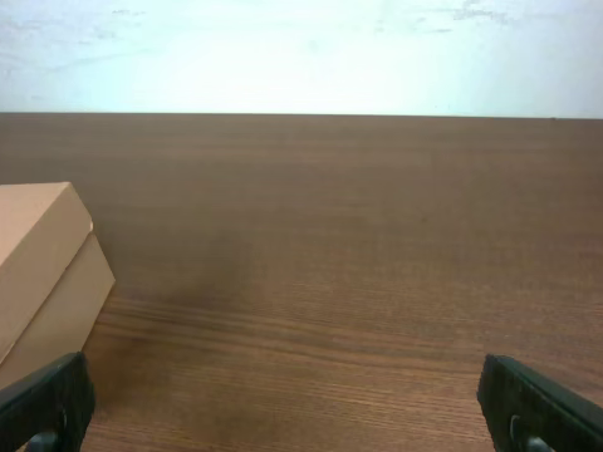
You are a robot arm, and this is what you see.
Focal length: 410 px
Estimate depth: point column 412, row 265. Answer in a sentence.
The z-distance from the camera to point column 412, row 265 is 34.9cm.
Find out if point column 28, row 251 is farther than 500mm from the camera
nope
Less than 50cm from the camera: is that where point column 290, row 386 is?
yep
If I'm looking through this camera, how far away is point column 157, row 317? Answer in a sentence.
Point column 157, row 317 is at a depth of 31.3cm.
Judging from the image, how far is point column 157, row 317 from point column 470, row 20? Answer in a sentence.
From point column 157, row 317 to point column 470, row 20 it is 50.2cm.
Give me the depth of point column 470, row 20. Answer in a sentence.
Point column 470, row 20 appears at a camera distance of 51.3cm.
